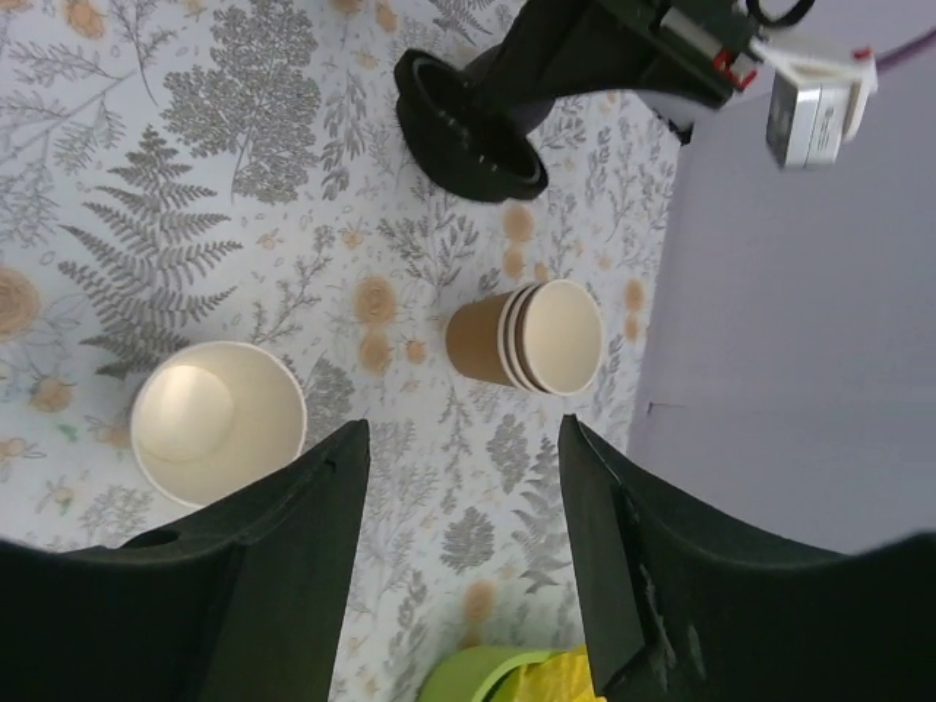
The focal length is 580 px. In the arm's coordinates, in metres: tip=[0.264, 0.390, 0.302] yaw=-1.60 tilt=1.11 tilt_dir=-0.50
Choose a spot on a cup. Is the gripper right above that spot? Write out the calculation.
Cup: pixel (220, 413)
Spot straight below the gripper: (168, 405)
Offset right in the picture: about 0.032 m
Offset up in the picture: about -0.005 m
Picture right, in the arm's axes = (cos(yaw), sin(yaw)) = (cos(-1.60), sin(-1.60)) = (-0.029, -1.000)
Picture up, in the arm's axes = (-sin(yaw), cos(yaw)) = (1.000, -0.029)
Move = offset right * picture right + offset up * picture up = 0.032 * (-0.029, -1.000) + (-0.005) * (1.000, -0.029) = (-0.006, -0.032) m
New position = tip + move = (0.264, 0.390) + (-0.006, -0.032) = (0.258, 0.358) m
Distance to move = sqrt((-0.006)^2 + (-0.032)^2) = 0.033 m
Lined up (within 0.02 m)? 0.033 >= 0.02, so no
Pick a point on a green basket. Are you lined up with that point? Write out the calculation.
Green basket: pixel (470, 673)
Spot straight below the gripper: (168, 405)
Offset right in the picture: about 0.209 m
Offset up in the picture: about -0.212 m
Picture right, in the arm's axes = (cos(yaw), sin(yaw)) = (cos(-1.60), sin(-1.60)) = (-0.029, -1.000)
Picture up, in the arm's axes = (-sin(yaw), cos(yaw)) = (1.000, -0.029)
Move = offset right * picture right + offset up * picture up = 0.209 * (-0.029, -1.000) + (-0.212) * (1.000, -0.029) = (-0.218, -0.203) m
New position = tip + move = (0.264, 0.390) + (-0.218, -0.203) = (0.046, 0.187) m
Distance to move = sqrt((-0.218)^2 + (-0.203)^2) = 0.298 m
Lined up (within 0.02 m)? 0.298 >= 0.02, so no
